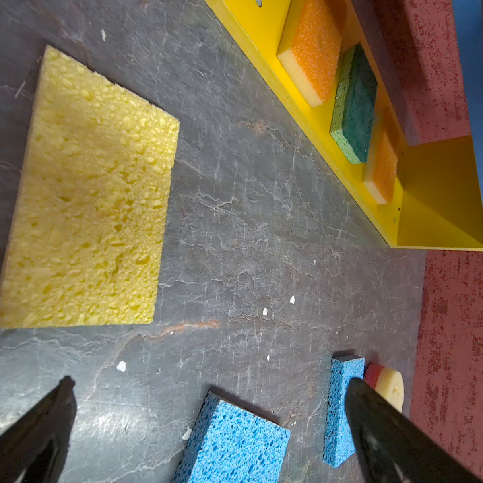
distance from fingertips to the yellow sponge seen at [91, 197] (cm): 10.2
